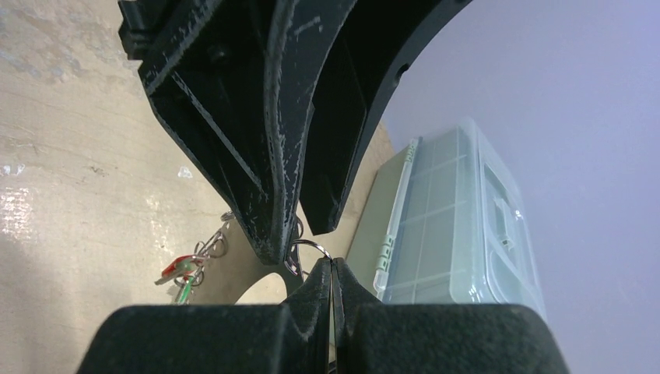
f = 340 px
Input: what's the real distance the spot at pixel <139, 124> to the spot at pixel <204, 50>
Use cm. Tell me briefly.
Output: 33.2 cm
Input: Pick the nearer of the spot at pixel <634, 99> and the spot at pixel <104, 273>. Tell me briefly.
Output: The spot at pixel <104, 273> is closer.
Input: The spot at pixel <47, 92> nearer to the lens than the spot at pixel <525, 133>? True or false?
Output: True
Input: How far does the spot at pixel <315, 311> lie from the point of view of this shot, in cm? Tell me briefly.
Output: I'd say 8.2 cm.
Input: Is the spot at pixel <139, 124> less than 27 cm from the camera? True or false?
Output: False
